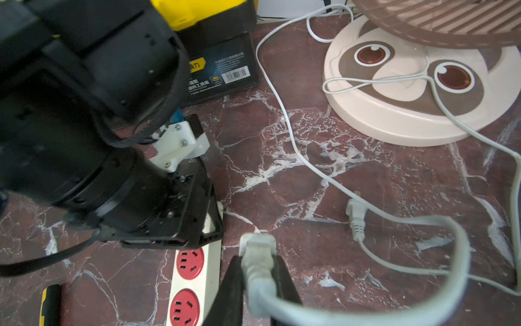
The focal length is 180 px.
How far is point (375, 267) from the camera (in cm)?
19.5
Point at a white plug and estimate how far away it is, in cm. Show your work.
Position in the image: (355, 209)
Edges: (353, 238), (357, 201)
Apparent size = sqrt((357 - 353)^2 + (238 - 201)^2) = 37 px
Actual size: about 3.7 cm
Distance = focal length * actual size / apparent size = 180 * 3.7 / 37 = 18.0 cm
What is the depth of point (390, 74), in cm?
23.4
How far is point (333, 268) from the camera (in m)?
0.204
